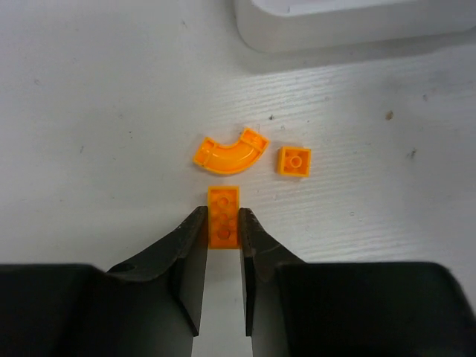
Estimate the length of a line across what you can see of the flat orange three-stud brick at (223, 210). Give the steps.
Real size ≈ 3.1 cm
Opposite edges: (223, 186), (223, 248)
Size in pixels = 248 - 186 = 62 px
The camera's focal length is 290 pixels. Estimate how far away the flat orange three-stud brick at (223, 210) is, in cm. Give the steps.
Depth = focal length · real size / size in pixels = 290 · 3.1 / 62 = 14.5 cm
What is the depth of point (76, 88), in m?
0.16
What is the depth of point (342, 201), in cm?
17.1
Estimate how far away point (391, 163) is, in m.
0.17
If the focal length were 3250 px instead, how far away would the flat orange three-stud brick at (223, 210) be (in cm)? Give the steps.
Depth = focal length · real size / size in pixels = 3250 · 3.1 / 62 = 162.5 cm
